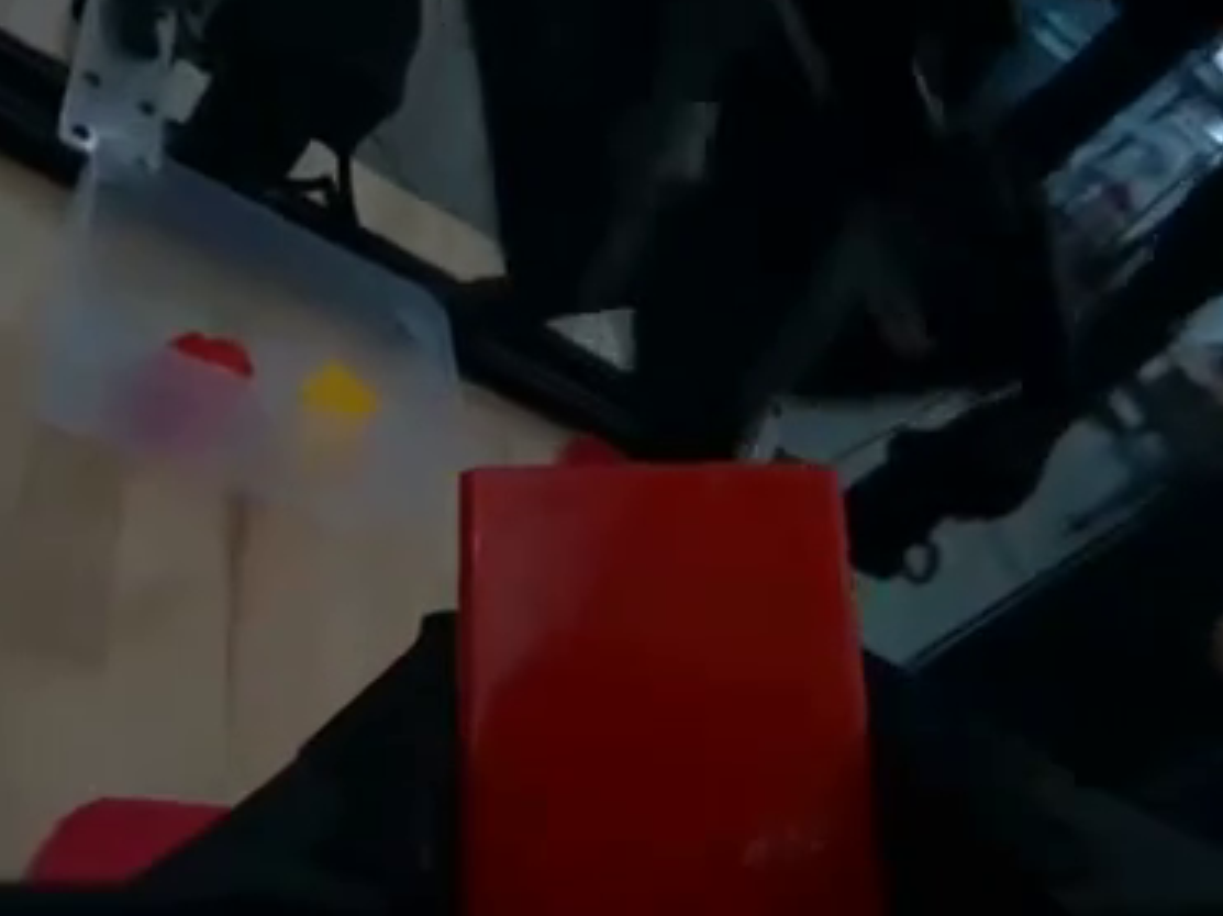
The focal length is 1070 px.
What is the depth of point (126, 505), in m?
0.43
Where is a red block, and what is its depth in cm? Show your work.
Pixel: (667, 848)
Edge pixels: (464, 724), (862, 711)
Span in pixels = sqrt((862 - 464)^2 + (724 - 711)^2) = 398 px
Actual span ≈ 3.1 cm
Distance = focal length * actual span / span in pixels = 1070 * 3.1 / 398 = 8.3 cm
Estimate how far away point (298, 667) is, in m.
0.44
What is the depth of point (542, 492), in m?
0.09
